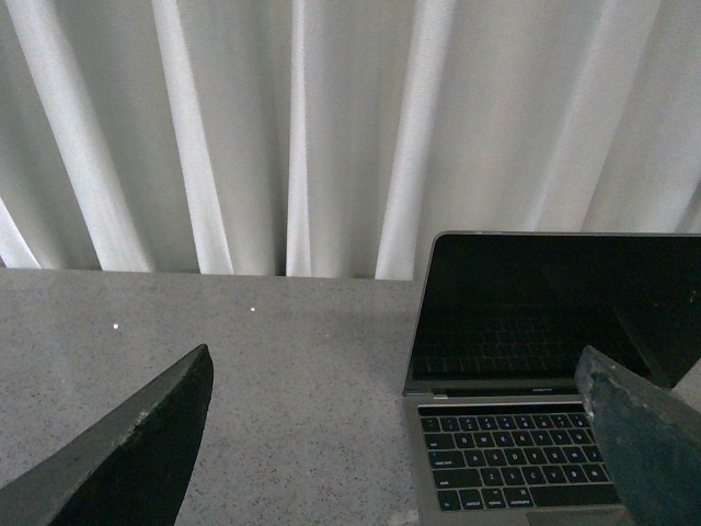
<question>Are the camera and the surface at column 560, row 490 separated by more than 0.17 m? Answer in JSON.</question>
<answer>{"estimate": true}</answer>
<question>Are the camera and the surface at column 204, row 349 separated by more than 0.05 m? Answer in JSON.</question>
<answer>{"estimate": true}</answer>
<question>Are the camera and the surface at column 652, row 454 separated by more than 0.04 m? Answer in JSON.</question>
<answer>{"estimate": true}</answer>
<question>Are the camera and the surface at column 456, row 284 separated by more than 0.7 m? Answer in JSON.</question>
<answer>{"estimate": false}</answer>
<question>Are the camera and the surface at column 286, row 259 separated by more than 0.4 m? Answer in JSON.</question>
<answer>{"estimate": true}</answer>
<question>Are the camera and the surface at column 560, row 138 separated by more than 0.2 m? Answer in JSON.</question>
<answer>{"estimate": true}</answer>
